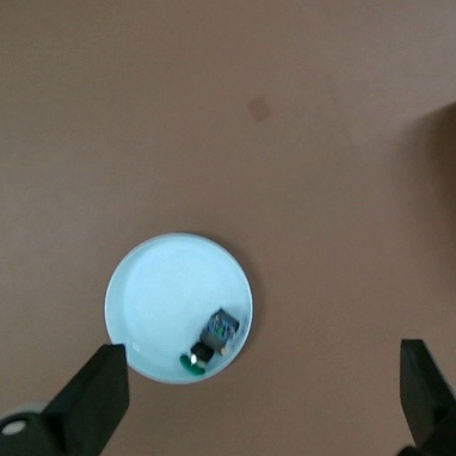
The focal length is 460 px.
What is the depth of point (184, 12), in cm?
60.5
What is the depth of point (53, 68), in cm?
60.0
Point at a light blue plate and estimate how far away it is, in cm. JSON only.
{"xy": [174, 278], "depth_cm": 59.2}
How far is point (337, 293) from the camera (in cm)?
60.0
